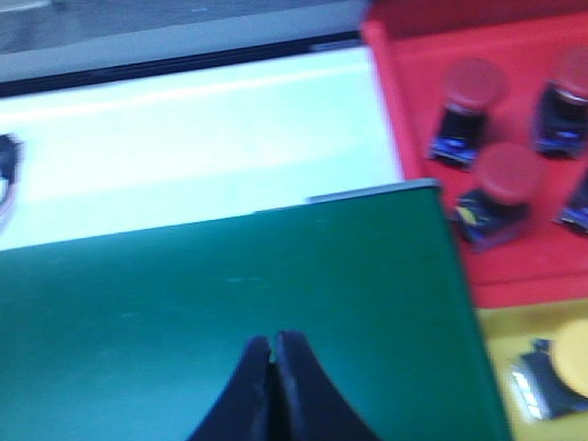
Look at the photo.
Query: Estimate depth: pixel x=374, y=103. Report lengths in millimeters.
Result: Its depth is about 437 mm.
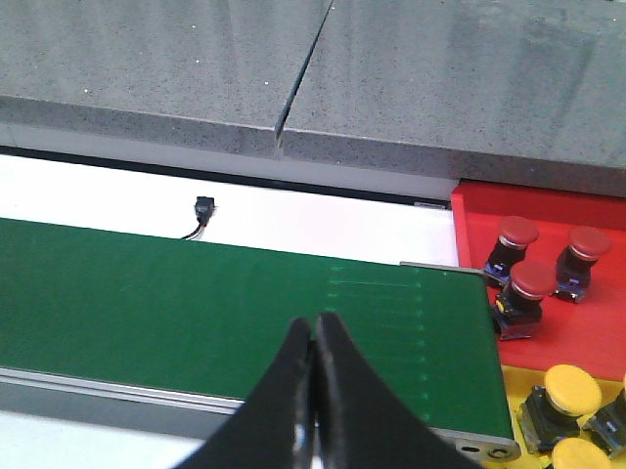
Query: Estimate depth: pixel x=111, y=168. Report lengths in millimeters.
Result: Its depth is about 646 mm.
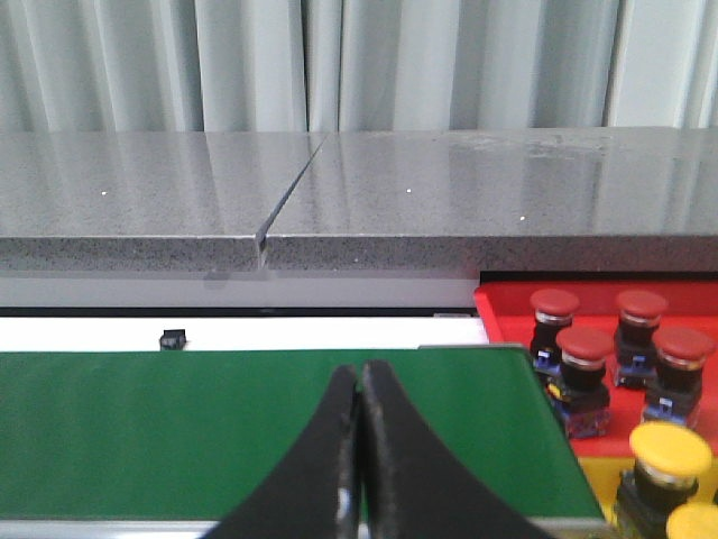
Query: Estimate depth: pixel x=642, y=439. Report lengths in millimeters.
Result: Its depth is about 285 mm.
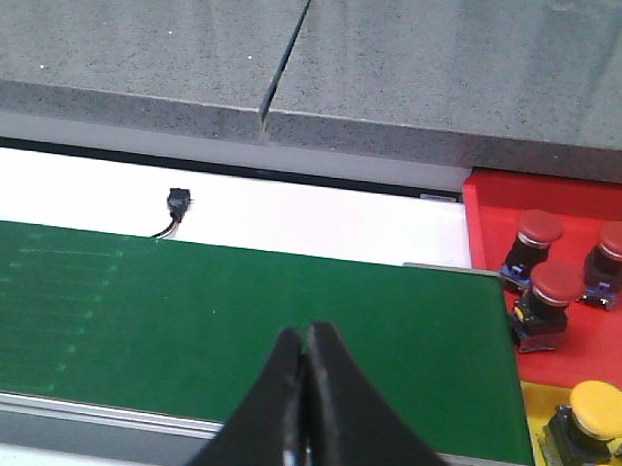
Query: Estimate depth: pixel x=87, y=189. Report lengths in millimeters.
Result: Its depth is about 599 mm.
